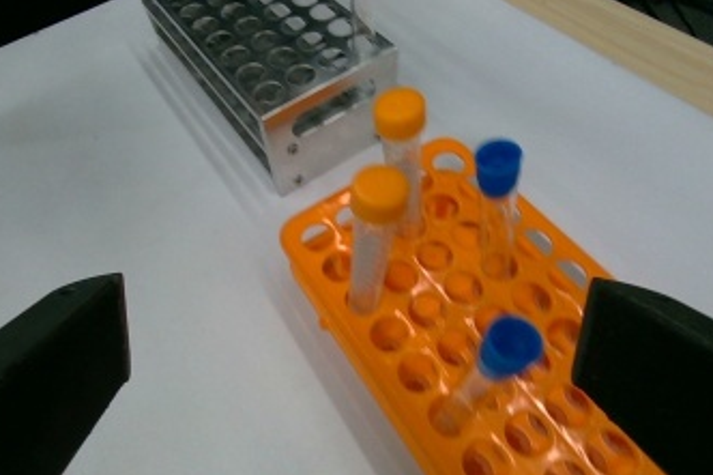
Query: With the orange-capped tube at 381,183 as the goal, is the required motion of the orange rack at 542,454 to the left or to the right in the image?
Result: left
Query: In this photo, which way must the orange-capped tube at 381,183 travel vertically to reach the orange rack at 542,454: up or down?
Result: down
Query: Which way, left or right, should the orange-capped tube at 381,183 be dragged across the image to reach the blue cap at 497,157?
Result: right
Query: Down or up in the picture: which way must the orange rack at 542,454 go to end up at the blue cap at 497,157?
Result: up
